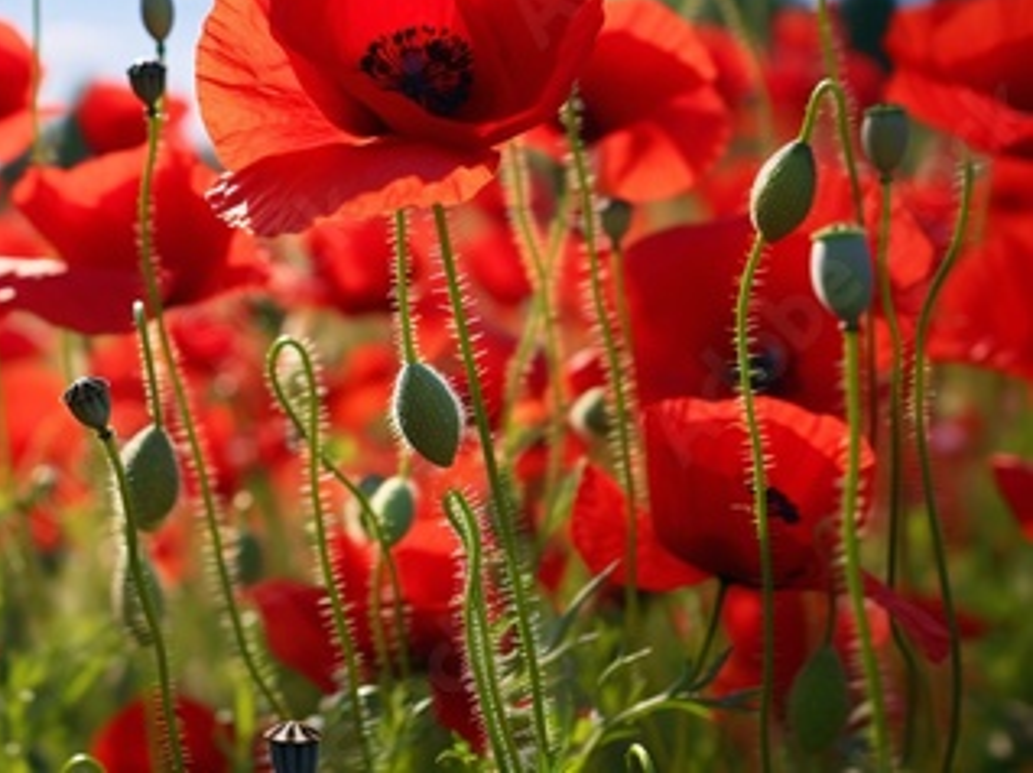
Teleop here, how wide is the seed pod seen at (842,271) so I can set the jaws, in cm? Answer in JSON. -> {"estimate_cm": 1.0}
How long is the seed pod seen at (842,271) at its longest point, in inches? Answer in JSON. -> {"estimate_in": 0.7}
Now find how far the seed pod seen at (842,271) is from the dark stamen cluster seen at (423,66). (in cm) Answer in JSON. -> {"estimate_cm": 10.0}
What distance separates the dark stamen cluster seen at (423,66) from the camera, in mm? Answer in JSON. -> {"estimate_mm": 521}
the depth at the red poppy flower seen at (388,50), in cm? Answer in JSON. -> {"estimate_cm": 52.3}
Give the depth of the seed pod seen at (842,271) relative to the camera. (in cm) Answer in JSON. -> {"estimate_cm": 45.6}
